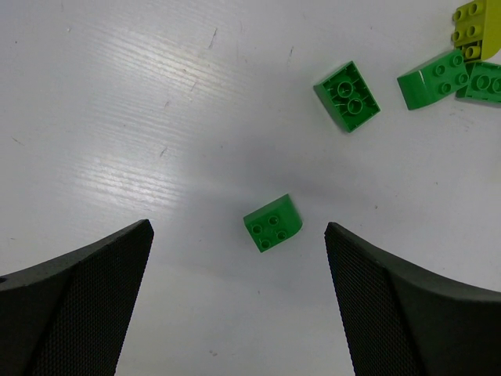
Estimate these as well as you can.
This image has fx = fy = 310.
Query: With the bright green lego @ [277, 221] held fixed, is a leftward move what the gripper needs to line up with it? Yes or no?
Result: no
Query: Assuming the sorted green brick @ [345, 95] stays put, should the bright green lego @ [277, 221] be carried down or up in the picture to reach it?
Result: up
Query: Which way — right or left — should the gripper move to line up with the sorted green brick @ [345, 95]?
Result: right
